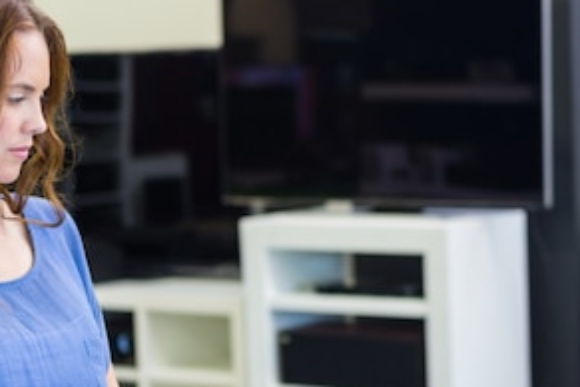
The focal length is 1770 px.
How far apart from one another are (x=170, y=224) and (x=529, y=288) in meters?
0.96

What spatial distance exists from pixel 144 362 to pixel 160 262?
11.3 inches

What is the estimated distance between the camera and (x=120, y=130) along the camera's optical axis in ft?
14.6

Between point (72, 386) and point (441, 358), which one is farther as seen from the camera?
point (441, 358)

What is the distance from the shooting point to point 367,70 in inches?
154

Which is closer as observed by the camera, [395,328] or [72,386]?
[72,386]

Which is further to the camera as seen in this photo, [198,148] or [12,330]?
[198,148]

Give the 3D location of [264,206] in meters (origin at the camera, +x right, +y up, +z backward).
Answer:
(-0.06, -0.03, -4.29)

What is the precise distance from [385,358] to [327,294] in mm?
219

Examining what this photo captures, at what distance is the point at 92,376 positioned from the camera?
1650 millimetres

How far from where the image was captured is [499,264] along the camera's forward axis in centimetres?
384

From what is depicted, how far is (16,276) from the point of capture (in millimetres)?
1635

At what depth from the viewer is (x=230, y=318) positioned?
415cm

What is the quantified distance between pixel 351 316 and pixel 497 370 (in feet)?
1.22

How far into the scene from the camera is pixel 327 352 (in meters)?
3.88

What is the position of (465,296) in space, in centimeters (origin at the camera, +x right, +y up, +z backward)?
(37, -22, -372)

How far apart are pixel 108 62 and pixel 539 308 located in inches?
48.9

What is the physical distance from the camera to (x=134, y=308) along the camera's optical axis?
4.30m

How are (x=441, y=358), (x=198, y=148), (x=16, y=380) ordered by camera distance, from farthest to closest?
1. (x=198, y=148)
2. (x=441, y=358)
3. (x=16, y=380)

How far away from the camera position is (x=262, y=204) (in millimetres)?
4133

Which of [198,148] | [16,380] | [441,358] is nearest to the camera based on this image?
[16,380]

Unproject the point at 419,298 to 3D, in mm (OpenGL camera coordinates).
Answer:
(278, -224, -3789)

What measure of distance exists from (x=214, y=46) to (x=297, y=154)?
1.71 ft
